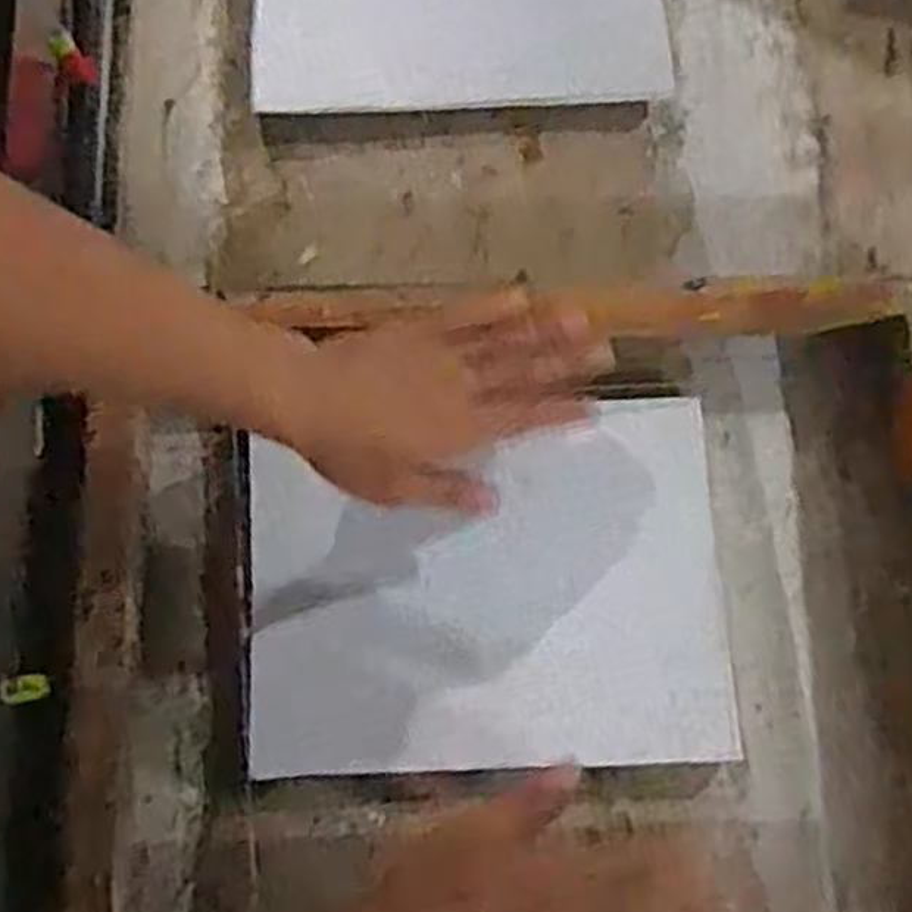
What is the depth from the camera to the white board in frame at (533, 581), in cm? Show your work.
Edge pixels: (250, 588), (721, 588)
Real size parallel to the image plane: about 27.1 cm
Size in the image = 721 - 250 = 471 px
Focal length: about 1120 px
Depth = focal length * real size / size in the image = 1120 * 27.1 / 471 = 64.4 cm
